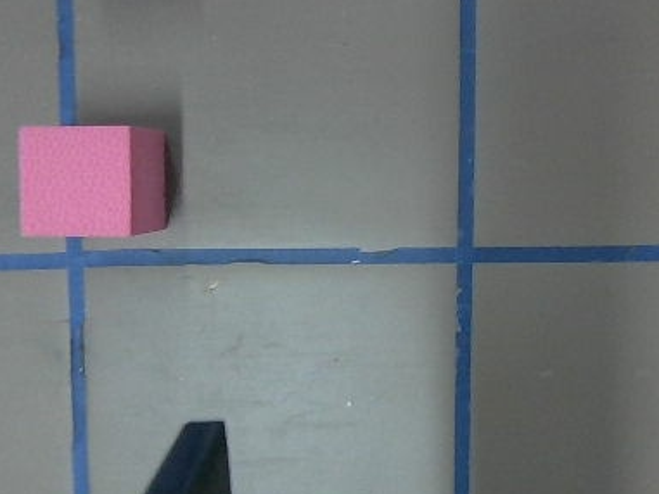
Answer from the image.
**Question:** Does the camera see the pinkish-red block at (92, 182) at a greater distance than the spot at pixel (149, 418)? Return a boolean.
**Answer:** false

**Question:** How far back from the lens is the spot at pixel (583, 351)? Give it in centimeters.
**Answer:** 48.3 centimeters

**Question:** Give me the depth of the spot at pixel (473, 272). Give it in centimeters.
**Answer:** 48.7 centimeters

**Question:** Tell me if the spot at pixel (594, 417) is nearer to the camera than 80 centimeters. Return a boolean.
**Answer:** true

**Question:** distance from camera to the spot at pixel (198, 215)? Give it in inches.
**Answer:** 19.9 inches

